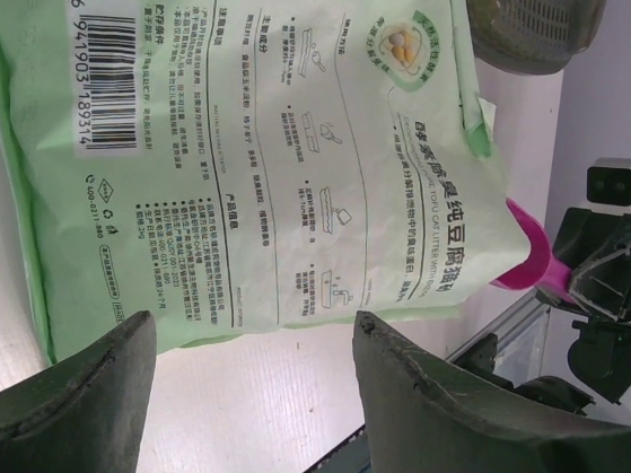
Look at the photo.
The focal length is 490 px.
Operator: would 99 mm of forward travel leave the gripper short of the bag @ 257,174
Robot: yes
